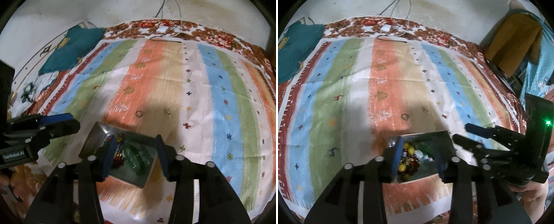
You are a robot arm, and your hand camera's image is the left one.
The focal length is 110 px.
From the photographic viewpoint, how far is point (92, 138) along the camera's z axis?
21.5cm

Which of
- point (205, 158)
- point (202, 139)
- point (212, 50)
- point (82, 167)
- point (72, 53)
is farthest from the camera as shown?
point (72, 53)

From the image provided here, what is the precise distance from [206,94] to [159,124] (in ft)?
0.612

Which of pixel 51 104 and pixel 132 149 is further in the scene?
pixel 51 104

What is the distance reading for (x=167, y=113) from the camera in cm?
27.7

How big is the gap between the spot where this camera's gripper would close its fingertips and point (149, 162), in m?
0.104

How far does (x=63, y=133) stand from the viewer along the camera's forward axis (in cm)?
10.0

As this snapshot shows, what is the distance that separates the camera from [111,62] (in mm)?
468

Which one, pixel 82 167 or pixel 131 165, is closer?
pixel 82 167

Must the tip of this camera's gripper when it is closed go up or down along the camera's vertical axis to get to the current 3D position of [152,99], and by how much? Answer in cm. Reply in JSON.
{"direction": "up", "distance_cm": 7.8}

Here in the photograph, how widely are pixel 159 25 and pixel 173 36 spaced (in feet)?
0.878

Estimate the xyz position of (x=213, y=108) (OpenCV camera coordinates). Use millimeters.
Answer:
(224, -11, 253)

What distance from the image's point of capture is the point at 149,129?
26.2cm

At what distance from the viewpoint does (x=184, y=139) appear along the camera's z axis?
227 mm

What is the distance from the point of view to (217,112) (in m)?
0.246

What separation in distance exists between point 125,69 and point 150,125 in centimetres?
26.1

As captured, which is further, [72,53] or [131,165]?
[72,53]

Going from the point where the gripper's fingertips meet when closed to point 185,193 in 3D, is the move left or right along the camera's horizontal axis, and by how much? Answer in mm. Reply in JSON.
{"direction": "right", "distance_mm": 26}

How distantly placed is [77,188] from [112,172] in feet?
0.312

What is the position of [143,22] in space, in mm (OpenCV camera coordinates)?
(55, -834, 708)

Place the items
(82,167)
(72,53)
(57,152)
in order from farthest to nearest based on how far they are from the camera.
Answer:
(72,53)
(57,152)
(82,167)

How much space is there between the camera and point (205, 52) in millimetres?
419

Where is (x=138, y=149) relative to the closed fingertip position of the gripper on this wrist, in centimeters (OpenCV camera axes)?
(0.1, 4.4, 9.3)

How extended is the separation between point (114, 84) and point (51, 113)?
31.4 cm

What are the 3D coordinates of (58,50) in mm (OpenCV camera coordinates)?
(-636, -507, 562)

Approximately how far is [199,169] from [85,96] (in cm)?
40.7

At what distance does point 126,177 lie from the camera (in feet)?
0.665
